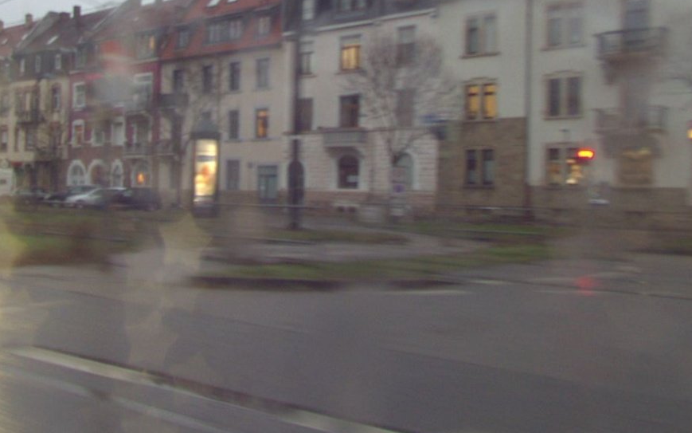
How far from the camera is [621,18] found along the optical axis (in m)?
39.2

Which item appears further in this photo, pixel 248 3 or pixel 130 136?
pixel 130 136

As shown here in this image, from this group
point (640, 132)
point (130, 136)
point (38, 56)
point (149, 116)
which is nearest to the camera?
point (149, 116)

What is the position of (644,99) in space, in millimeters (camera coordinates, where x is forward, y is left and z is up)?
(44019, -15245, 5971)

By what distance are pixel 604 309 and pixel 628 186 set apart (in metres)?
31.8

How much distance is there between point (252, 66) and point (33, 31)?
3403cm

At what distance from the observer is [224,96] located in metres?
54.0

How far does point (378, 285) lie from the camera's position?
1046 cm

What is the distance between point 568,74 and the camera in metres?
40.8

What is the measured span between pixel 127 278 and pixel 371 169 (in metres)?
34.3

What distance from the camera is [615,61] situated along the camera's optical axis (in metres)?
39.3

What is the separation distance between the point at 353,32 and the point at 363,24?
876 millimetres

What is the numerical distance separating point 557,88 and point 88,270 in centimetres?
3353

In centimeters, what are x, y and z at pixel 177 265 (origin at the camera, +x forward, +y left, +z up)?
(1286, 276, -79)

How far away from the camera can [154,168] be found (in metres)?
58.3

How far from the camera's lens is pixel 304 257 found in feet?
46.0

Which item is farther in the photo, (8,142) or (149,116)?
(8,142)

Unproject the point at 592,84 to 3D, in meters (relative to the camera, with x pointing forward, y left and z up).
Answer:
(40.00, -11.52, 6.19)

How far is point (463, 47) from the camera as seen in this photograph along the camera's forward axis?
43505mm

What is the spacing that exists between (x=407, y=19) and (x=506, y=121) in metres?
8.30

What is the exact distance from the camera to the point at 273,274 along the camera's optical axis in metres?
10.5

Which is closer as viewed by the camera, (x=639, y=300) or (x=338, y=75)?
(x=639, y=300)

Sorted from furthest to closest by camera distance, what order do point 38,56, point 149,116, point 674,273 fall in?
point 38,56, point 674,273, point 149,116
